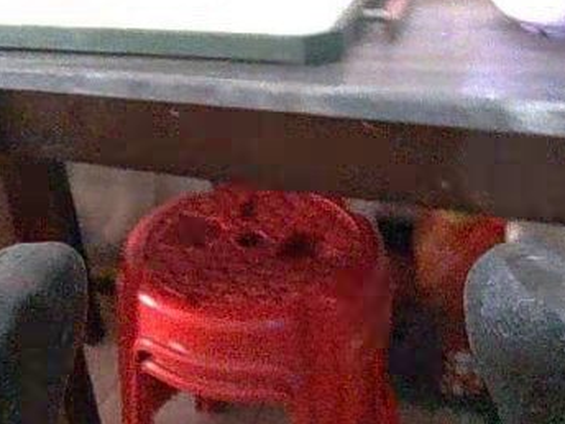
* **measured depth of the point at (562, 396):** 0.075 m
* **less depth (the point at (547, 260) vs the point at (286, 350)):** the point at (547, 260)
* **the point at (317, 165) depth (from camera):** 0.496 m
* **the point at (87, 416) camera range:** 0.833 m
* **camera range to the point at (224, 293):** 0.679 m
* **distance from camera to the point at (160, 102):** 0.499 m
